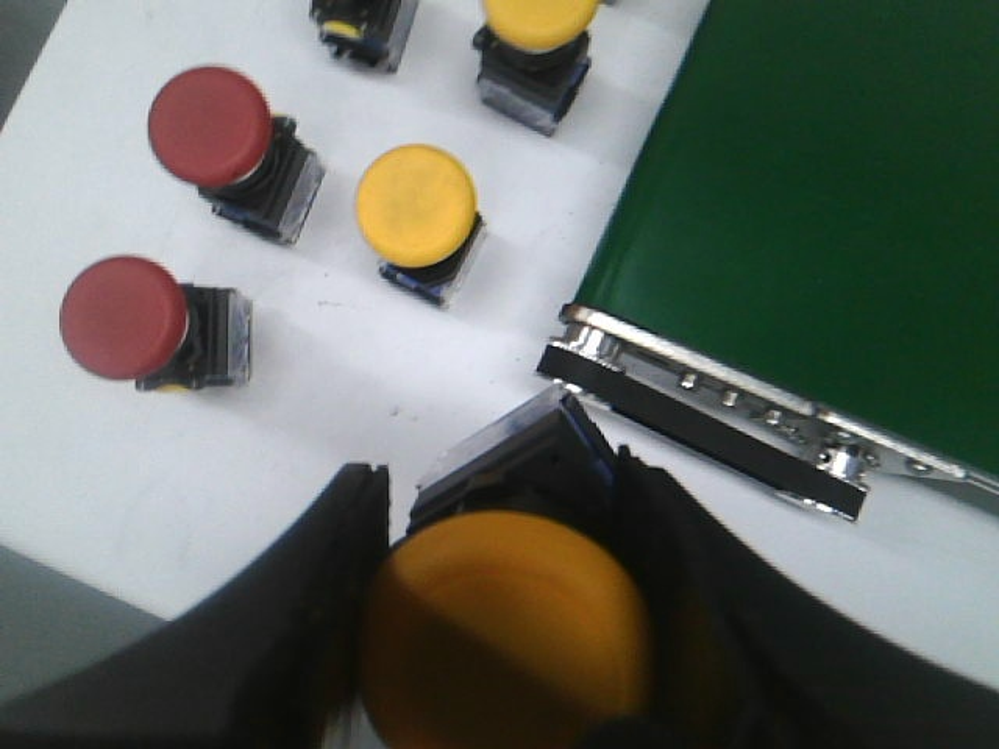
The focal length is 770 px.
Question: Horizontally in the photo, is the path from the yellow button located at (x=417, y=191) to the red button located at (x=209, y=116) to the right or to the left? Answer in JSON.
Answer: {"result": "left"}

Question: Is the red button located at (x=209, y=116) narrow enough to fit between the fingers when they open to 20mm? Answer in JSON.
Answer: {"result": false}

Question: Is the yellow button located at (x=417, y=191) less broad than 90mm? Answer in JSON.
Answer: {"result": true}

